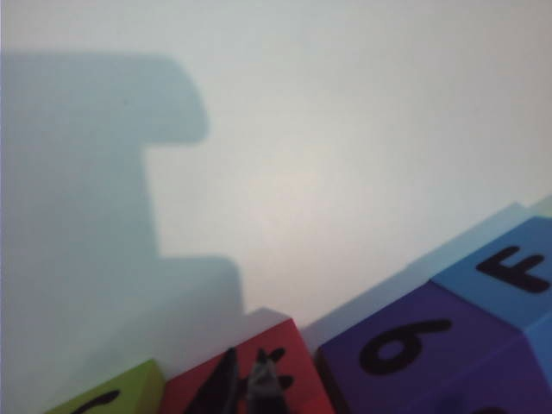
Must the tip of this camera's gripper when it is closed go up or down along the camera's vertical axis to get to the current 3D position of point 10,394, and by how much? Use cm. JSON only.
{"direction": "down", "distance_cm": 2.4}

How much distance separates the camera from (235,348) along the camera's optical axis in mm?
136

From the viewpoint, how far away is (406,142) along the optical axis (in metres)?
0.140

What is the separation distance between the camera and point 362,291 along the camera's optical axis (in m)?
0.144

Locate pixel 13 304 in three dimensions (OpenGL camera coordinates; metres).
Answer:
(-0.087, -0.031, -0.127)

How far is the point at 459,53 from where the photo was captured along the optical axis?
0.139 m

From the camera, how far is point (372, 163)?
139mm

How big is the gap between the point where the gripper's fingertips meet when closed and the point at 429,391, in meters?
0.047

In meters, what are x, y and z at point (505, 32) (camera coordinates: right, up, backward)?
(0.080, 0.063, -0.140)

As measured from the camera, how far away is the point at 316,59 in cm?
13.2

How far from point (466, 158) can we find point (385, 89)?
0.040 meters

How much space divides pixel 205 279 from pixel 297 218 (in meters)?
0.038

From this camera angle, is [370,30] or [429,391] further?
[370,30]

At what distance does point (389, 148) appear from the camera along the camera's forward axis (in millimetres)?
139

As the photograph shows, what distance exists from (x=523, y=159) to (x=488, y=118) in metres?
0.022

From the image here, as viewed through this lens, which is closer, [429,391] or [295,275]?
[429,391]

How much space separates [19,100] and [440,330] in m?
0.146

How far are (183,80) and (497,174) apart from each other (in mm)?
117

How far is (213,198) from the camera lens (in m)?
0.132

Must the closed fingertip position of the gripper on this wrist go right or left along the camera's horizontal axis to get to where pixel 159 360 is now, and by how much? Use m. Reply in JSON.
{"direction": "left", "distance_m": 0.033}

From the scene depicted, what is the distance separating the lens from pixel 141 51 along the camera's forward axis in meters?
0.124

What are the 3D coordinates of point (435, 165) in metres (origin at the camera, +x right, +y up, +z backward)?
(0.055, 0.016, -0.142)

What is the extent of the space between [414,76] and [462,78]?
1.8 cm

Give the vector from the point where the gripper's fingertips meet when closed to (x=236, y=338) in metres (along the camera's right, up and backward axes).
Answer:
(-0.007, -0.008, -0.044)
